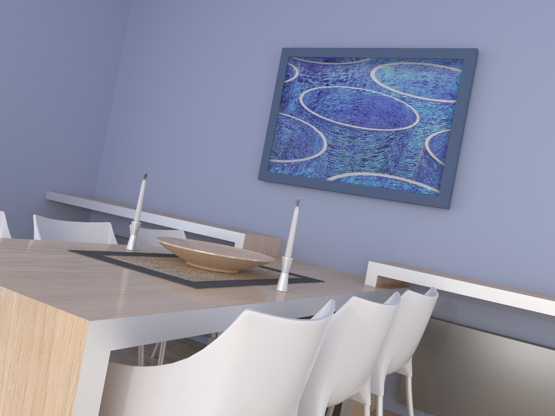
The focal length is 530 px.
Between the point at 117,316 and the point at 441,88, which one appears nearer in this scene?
the point at 117,316

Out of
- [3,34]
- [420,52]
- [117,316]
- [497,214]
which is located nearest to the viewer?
[117,316]

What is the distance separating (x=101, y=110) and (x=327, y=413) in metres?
3.00

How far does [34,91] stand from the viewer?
148 inches

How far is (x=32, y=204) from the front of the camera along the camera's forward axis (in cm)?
389

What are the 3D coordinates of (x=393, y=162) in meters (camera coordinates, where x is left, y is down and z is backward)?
(-0.68, -0.27, -3.10)

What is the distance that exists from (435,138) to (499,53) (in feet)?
1.89

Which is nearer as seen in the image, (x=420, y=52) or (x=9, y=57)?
(x=420, y=52)

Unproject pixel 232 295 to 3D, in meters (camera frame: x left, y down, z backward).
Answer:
(0.14, 0.27, -1.60)

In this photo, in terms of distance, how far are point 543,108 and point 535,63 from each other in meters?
0.25

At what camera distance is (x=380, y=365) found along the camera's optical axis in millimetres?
2078

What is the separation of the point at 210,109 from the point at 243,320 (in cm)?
303

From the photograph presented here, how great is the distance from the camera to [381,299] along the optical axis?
259cm

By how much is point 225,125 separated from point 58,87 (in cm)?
131

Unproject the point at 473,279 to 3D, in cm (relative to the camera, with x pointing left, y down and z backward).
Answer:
(-106, 38, -286)

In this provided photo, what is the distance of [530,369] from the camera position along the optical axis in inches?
104

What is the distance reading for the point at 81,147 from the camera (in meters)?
4.18

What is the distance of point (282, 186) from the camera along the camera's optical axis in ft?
11.5

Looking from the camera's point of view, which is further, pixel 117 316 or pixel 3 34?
pixel 3 34

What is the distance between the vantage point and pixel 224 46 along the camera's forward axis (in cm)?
387

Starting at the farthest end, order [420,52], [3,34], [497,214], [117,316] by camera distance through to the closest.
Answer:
[3,34], [420,52], [497,214], [117,316]

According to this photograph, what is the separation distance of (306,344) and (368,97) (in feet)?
7.59

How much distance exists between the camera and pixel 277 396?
45.3 inches
